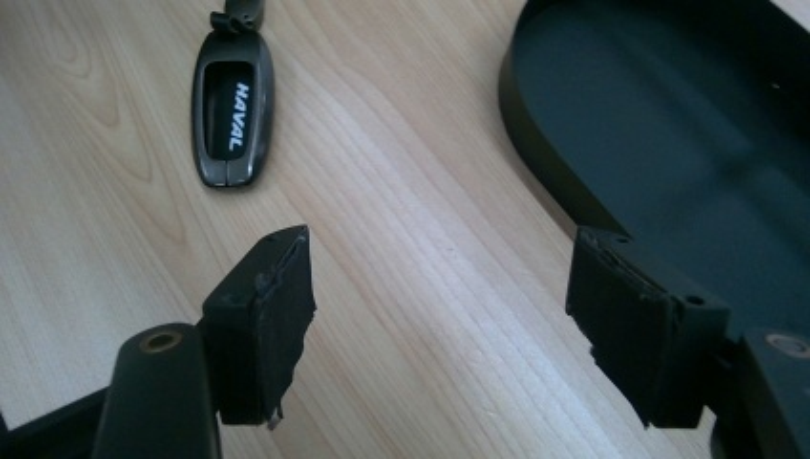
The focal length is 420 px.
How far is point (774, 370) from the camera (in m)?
0.056
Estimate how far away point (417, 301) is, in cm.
20.0
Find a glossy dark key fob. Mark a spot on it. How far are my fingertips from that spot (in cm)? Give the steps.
Where the fingertips would meet: at (437, 253), depth ≈ 11.2 cm
Glossy dark key fob: at (232, 96), depth ≈ 20.9 cm
Ahead = object depth - fingertip depth = 20.9 - 11.2 = 9.7 cm
Right of the fingertips ≈ -9.6 cm
Down from the fingertips ≈ -7.4 cm
Straight-line distance = √(ahead² + right² + down²) = √(9.7² + (-9.6)² + (-7.4)²) = 15.5 cm
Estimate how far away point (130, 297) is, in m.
0.195
